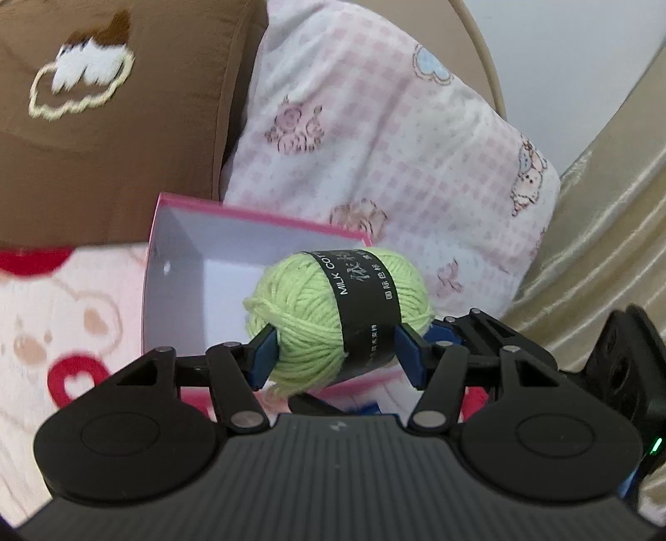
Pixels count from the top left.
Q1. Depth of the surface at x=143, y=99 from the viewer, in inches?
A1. 9.9 inches

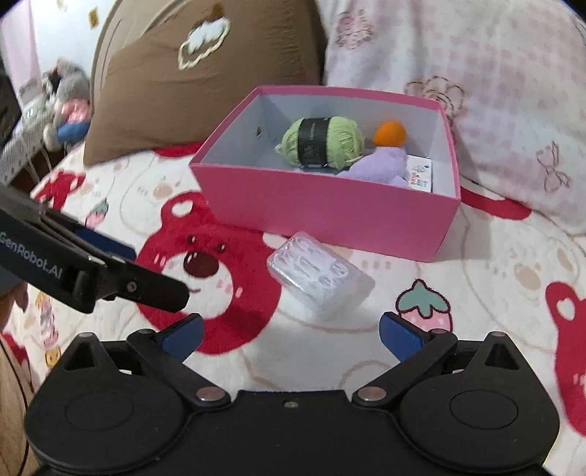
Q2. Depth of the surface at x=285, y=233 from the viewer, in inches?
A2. 13.3 inches

